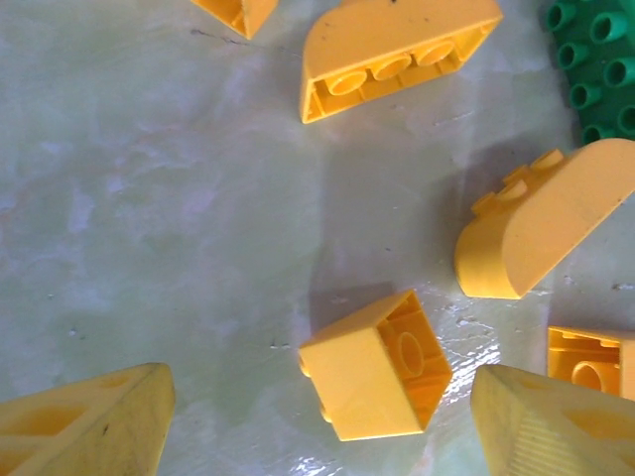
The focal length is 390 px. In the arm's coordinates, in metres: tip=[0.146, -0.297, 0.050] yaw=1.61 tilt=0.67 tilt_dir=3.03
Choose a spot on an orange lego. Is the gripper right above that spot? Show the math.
Orange lego: at (552, 202)
Where the gripper would land: (314, 349)
Error right in the picture ~ 0.067 m
Error up in the picture ~ 0.042 m
Picture right, in the arm's axes = (cos(yaw), sin(yaw)) = (cos(1.61), sin(1.61)) = (-0.039, 0.999)
Picture up, in the arm's axes = (-sin(yaw), cos(yaw)) = (-0.999, -0.039)
Move = error right * picture right + error up * picture up = 0.067 * (-0.039, 0.999) + 0.042 * (-0.999, -0.039) = (-0.045, 0.065) m
Target = tip + move = (0.146, -0.297) + (-0.045, 0.065) = (0.101, -0.232) m
Length of the move = sqrt((-0.045)**2 + 0.065**2) = 0.079 m
Lined up (within 0.02 m)? 0.079 >= 0.02, so no
